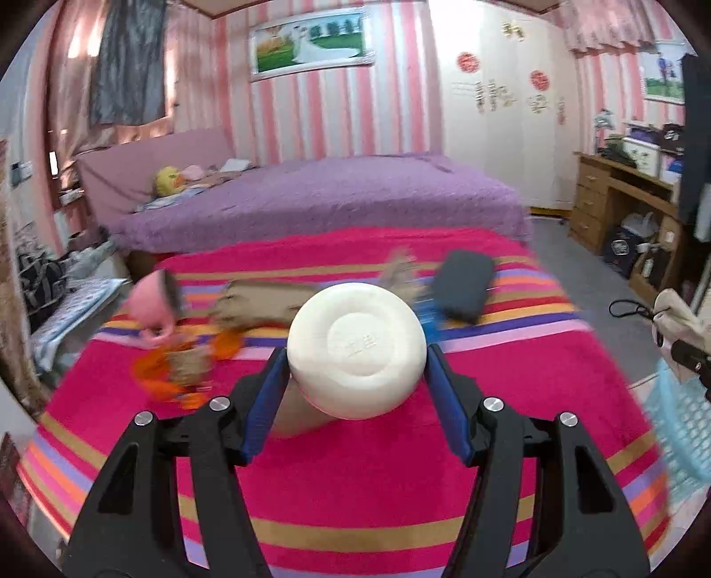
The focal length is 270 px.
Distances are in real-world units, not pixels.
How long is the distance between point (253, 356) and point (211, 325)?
93 millimetres

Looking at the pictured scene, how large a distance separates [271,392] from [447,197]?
3.342 ft

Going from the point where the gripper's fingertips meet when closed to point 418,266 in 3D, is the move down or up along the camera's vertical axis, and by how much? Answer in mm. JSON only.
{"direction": "up", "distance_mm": 60}

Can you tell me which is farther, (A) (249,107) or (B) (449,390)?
(A) (249,107)

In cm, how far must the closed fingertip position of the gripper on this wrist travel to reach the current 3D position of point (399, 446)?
10.5

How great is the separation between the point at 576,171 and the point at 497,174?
993mm

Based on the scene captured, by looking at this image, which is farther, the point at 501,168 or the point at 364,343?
the point at 501,168

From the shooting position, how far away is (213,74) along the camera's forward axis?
84.99 inches

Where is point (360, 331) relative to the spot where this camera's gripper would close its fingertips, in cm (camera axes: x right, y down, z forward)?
(0.2, -1.5, -1.9)

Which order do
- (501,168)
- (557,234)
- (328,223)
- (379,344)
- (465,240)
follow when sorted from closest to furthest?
(379,344)
(465,240)
(328,223)
(557,234)
(501,168)

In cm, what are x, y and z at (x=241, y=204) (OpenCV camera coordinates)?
(-49.0, -33.9, 108.8)

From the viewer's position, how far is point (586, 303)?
1.052 metres

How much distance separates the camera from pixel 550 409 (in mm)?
176

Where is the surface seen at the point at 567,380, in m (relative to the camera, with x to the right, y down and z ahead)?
(0.208, 0.095, 0.197)

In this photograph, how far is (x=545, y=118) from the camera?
69.78 inches

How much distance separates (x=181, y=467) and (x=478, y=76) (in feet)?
8.987

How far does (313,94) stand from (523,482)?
3137 millimetres

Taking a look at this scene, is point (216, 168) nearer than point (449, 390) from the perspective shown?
No

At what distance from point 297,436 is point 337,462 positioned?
39 mm

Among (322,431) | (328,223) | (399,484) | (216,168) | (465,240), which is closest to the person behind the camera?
(399,484)

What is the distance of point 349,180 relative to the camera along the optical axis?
1.244 m

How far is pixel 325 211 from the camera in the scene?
100.2 cm

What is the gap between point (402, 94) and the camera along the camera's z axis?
2337 mm

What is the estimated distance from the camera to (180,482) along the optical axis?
14.1 centimetres

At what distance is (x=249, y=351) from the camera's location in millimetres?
281

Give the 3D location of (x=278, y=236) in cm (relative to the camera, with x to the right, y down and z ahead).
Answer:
(-30.3, -18.6, 105.4)

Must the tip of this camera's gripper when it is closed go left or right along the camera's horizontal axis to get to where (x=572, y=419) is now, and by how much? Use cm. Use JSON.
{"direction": "right", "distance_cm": 6.4}
